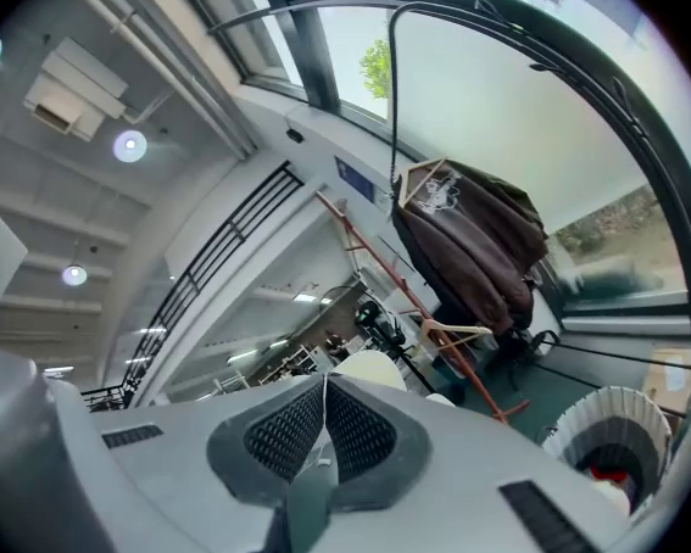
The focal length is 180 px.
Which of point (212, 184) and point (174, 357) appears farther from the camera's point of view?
point (212, 184)

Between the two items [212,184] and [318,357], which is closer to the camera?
[212,184]

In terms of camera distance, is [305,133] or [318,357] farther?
[318,357]

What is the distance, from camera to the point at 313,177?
2314mm

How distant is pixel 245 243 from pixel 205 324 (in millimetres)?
1444

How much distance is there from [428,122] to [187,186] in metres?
4.41

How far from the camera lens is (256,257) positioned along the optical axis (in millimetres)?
2344

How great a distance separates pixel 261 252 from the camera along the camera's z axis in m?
2.35

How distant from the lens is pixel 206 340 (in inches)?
97.78

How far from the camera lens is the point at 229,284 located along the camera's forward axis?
234.1cm

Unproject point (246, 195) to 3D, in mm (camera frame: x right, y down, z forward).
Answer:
(-1719, -1457, 2841)

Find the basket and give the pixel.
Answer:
(614, 437)

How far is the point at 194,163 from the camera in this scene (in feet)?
9.14

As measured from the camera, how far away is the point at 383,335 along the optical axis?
1489mm

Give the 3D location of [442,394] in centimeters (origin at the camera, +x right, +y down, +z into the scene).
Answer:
(89.4, 103.8, 139.6)

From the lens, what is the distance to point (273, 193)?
2.71 m

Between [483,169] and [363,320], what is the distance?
1.32m

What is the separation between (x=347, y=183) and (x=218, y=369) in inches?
213.70

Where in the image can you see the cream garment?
(371,364)
